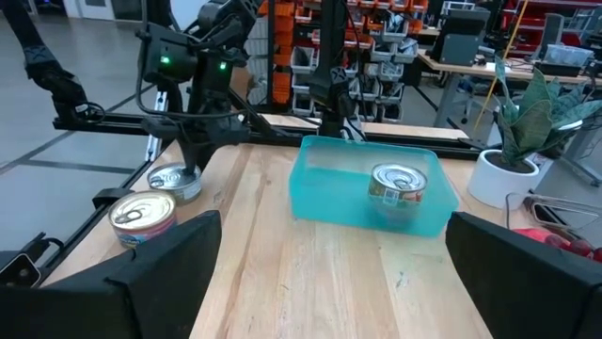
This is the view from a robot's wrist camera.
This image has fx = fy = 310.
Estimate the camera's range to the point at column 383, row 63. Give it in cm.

208.5 cm

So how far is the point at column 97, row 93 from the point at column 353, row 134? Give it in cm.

309.9 cm

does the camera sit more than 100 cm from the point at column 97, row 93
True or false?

true

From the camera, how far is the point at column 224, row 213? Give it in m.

0.483 m

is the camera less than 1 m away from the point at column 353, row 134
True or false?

true

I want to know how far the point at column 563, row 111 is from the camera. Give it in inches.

18.7 in

